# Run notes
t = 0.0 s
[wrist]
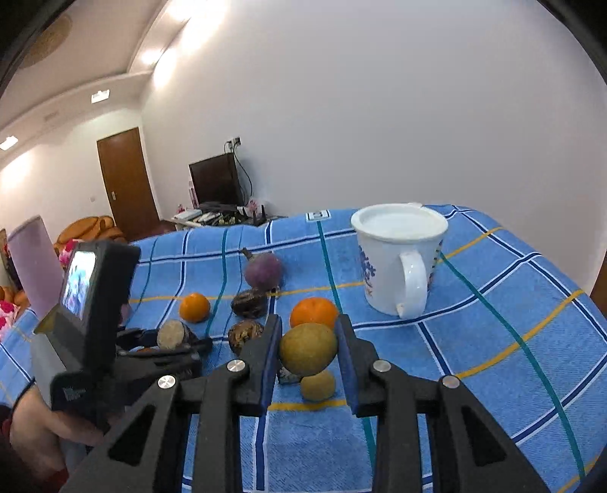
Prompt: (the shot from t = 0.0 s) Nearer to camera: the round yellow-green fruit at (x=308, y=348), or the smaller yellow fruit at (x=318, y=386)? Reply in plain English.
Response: The closer one is the round yellow-green fruit.

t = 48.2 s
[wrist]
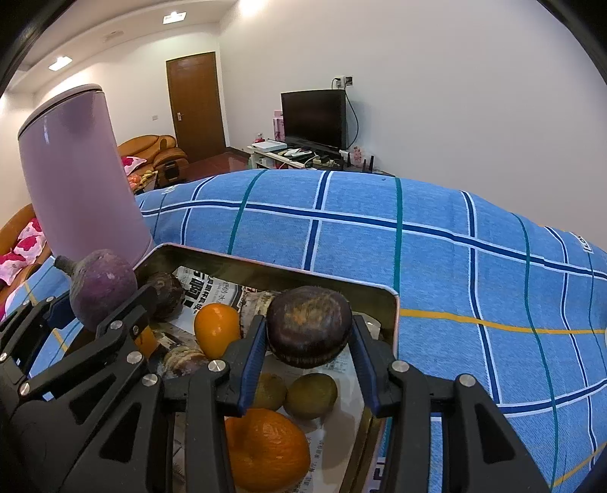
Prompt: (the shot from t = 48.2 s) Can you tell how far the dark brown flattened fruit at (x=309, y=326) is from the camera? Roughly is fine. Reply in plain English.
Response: That's 4 inches.

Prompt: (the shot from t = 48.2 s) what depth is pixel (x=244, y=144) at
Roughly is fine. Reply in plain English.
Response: About 125 inches.

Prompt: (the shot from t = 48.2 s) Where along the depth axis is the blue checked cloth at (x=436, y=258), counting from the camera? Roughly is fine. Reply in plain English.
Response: That's 7 inches.

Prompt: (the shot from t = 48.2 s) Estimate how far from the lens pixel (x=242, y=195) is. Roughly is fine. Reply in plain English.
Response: The camera is 9 inches from pixel (x=242, y=195).

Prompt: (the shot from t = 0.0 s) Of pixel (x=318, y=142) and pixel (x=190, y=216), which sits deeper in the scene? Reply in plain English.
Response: pixel (x=190, y=216)

